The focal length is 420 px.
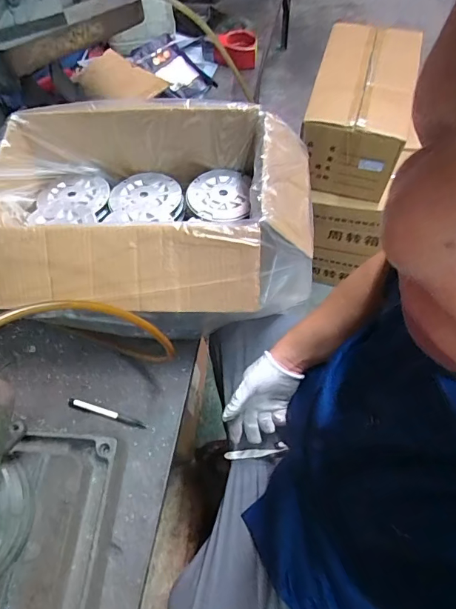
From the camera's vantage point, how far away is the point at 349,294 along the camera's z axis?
0.558m

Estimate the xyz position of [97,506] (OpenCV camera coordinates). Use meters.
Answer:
(-0.184, 0.285, 0.591)

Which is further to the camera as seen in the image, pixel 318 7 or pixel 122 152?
pixel 318 7

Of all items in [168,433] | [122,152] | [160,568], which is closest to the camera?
[168,433]

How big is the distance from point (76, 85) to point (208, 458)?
999 millimetres

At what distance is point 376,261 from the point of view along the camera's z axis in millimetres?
546

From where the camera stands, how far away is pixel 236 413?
2.010 ft

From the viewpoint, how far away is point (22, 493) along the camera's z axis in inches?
21.64

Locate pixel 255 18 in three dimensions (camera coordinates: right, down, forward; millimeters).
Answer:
(102, -1051, 1540)

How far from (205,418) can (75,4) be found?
1099 mm

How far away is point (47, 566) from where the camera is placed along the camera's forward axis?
1.749 feet

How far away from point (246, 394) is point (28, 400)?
38.3 cm

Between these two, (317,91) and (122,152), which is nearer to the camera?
(122,152)

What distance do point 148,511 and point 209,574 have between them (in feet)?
0.395

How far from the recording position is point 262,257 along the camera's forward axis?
60.0 cm

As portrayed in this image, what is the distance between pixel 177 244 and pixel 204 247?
40 millimetres

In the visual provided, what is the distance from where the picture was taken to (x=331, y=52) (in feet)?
3.542

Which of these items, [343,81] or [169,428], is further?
[343,81]

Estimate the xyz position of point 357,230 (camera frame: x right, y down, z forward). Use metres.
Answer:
(0.380, -0.215, 1.226)

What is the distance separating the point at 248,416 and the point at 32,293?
372 millimetres

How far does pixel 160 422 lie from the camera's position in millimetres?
679

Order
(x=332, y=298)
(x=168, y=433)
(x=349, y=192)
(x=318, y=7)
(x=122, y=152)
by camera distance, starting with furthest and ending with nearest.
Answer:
(x=318, y=7) > (x=349, y=192) > (x=122, y=152) > (x=168, y=433) > (x=332, y=298)

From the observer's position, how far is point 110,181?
83.9 cm
